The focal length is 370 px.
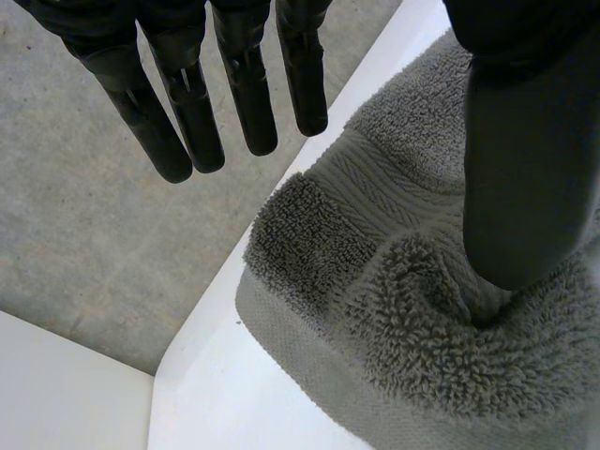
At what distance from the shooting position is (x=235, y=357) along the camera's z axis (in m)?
0.355

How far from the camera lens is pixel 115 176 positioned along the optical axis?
52.7 centimetres

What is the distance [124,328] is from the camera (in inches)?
22.32

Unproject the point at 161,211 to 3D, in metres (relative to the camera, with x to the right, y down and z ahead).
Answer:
(-0.210, -0.025, 0.555)

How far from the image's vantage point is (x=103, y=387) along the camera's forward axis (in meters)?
0.488

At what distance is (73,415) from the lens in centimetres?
41.7

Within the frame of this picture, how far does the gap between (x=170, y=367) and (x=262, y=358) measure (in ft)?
0.913

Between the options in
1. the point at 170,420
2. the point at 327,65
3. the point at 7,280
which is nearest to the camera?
the point at 170,420

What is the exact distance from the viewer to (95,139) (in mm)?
511

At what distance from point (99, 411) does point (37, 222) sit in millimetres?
267

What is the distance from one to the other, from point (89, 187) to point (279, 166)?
0.922ft

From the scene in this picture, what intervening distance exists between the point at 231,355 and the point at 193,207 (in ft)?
0.903

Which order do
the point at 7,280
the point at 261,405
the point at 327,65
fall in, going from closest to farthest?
the point at 261,405, the point at 7,280, the point at 327,65

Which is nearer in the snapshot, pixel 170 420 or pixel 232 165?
pixel 170 420

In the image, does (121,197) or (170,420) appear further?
(121,197)

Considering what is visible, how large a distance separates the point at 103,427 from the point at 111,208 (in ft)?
0.937

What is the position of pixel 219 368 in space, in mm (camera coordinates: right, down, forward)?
(-82, 143, 373)

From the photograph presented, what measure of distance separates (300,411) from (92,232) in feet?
1.435

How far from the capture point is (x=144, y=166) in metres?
0.537

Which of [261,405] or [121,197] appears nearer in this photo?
[261,405]

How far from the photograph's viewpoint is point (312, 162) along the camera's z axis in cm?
52.6

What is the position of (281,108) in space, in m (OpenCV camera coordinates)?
(-0.031, -0.192, 0.588)

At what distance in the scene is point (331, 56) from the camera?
598 mm
